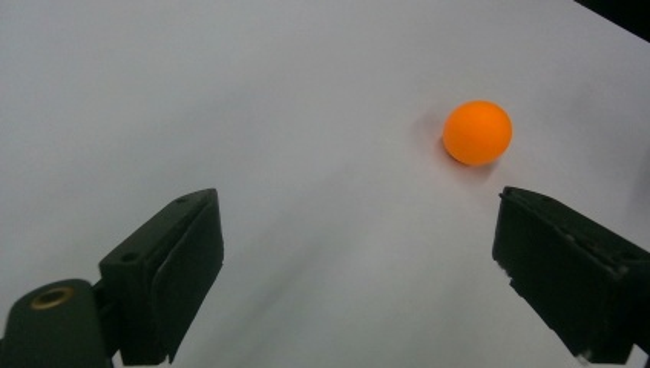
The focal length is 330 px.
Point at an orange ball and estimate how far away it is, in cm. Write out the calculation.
Location: (477, 134)
Opposite edges: (477, 101), (477, 164)
Size in pixels = 164 - 101 = 63 px
Actual size ≈ 3.8 cm
Distance from the camera = focal length · actual size / size in pixels = 330 · 3.8 / 63 = 19.9 cm
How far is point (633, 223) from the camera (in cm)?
22.0
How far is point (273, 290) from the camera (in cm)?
15.7
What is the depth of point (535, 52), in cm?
30.6
